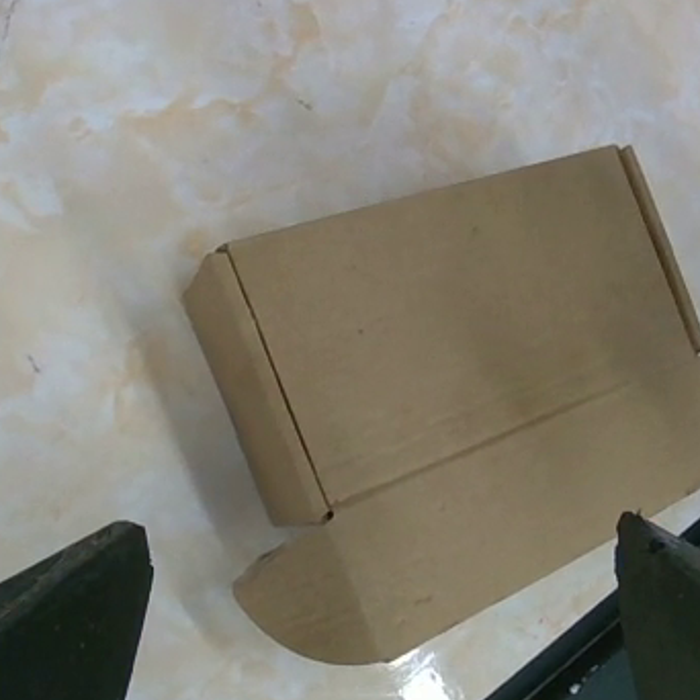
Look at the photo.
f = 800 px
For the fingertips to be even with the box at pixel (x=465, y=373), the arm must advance 11.4 centimetres.
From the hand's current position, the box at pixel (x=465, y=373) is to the right.
